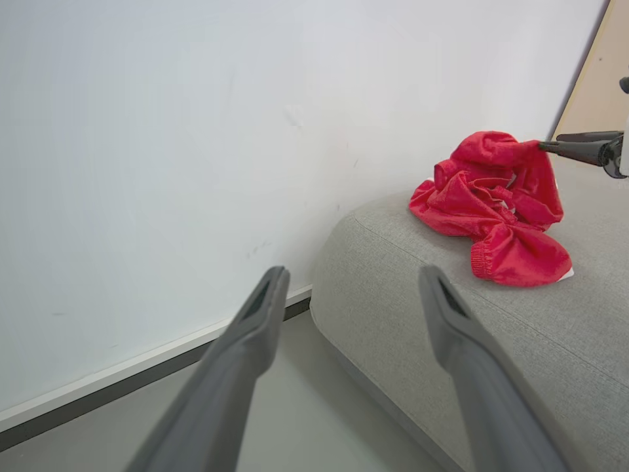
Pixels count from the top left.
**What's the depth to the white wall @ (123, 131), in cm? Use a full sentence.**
Seen from the camera, the white wall @ (123, 131) lies at a depth of 38.9 centimeters.

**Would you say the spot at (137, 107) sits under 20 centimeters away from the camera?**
nope

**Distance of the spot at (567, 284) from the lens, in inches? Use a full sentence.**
The spot at (567, 284) lies at roughly 13.7 inches from the camera.

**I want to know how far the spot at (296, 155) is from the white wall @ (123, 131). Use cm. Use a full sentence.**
A string stretched from the spot at (296, 155) to the white wall @ (123, 131) would measure 25.5 centimeters.

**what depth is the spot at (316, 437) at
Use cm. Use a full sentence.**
The range from the camera to the spot at (316, 437) is 50.8 centimeters.

